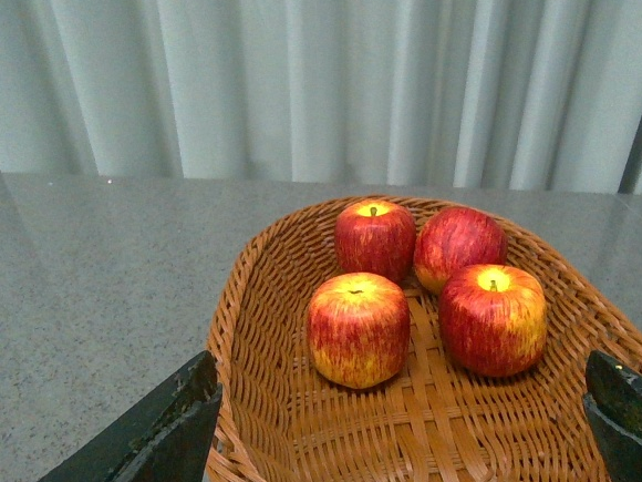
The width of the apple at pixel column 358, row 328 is 6 centimeters.
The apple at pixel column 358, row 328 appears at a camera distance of 25 centimeters.
